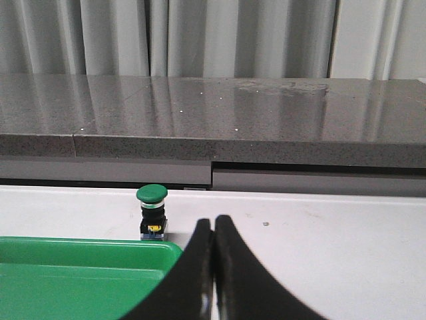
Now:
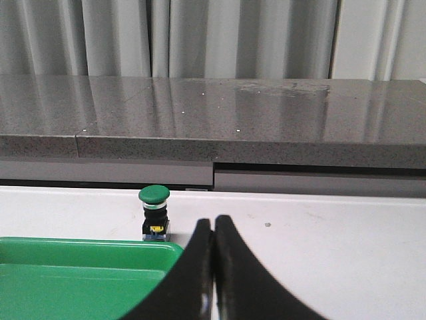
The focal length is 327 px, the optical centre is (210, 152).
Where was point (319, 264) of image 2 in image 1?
[317, 263]
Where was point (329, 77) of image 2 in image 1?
[327, 77]
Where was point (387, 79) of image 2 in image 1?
[385, 78]
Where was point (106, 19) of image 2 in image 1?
[105, 18]
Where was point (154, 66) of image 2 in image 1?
[152, 65]
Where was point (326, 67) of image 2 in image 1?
[325, 66]
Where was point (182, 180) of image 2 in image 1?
[179, 179]
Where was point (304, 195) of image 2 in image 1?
[302, 194]
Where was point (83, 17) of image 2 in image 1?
[81, 15]
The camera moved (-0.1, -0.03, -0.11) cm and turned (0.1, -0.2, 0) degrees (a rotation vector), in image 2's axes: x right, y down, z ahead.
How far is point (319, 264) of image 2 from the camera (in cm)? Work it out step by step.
Match in image 1: (317, 263)
Lens distortion: small
Corrected for the turn = (317, 263) rotated by (-0.1, 0.2, 0) degrees = (318, 264)
Disparity in x = 318 − 319 = -1 px, too small to triangulate
Depth ≈ 39.9 cm
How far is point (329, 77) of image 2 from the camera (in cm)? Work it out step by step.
Match in image 1: (327, 77)
Lens distortion: small
Corrected for the turn = (327, 77) rotated by (-0.1, 0.2, 0) degrees = (328, 78)
Disparity in x = 328 − 329 = -1 px, too small to triangulate
Depth ≈ 109.4 cm
